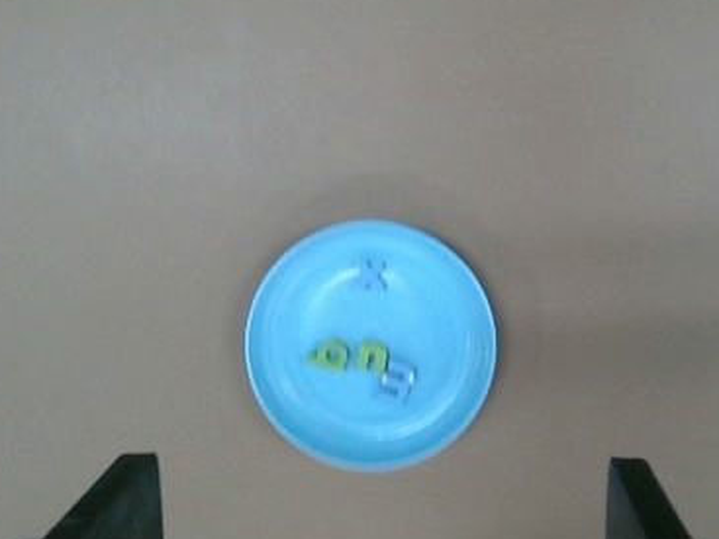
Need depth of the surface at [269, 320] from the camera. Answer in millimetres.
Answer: Close to 626 mm.
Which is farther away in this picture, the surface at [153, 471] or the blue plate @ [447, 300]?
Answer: The farther one is the blue plate @ [447, 300].
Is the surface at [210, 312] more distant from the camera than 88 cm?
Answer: Nope.
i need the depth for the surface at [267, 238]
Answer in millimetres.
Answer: It's 631 mm away.
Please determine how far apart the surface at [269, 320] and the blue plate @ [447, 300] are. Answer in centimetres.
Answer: Around 14.5 cm.
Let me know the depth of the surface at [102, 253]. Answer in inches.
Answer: Around 25.4 in.
